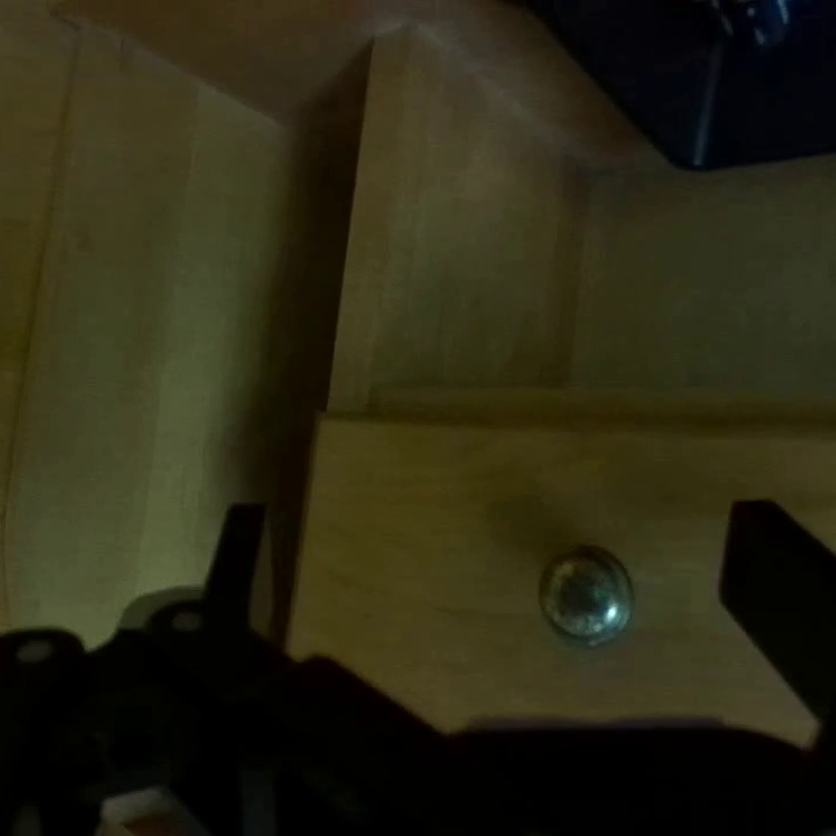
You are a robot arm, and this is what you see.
The nearer to the camera, of the round metal knob at (585, 595) and the open cubby at (813, 278), is the round metal knob.
The round metal knob at (585, 595) is approximately 0.8 inches in width.
